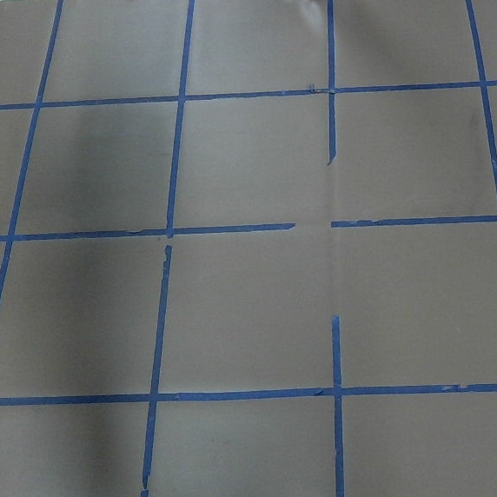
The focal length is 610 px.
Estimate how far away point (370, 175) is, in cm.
91.1
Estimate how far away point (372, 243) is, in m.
0.87
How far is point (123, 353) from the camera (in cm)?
82.3
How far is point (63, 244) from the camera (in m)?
0.90
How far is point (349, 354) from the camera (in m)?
0.80
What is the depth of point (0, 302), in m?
0.86
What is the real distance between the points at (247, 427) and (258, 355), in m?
0.09
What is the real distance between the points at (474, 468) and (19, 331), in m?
0.63
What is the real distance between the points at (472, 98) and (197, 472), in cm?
67.5
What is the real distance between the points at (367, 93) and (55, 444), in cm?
67.7
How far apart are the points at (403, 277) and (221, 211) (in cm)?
28.6
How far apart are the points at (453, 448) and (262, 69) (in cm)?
64.9
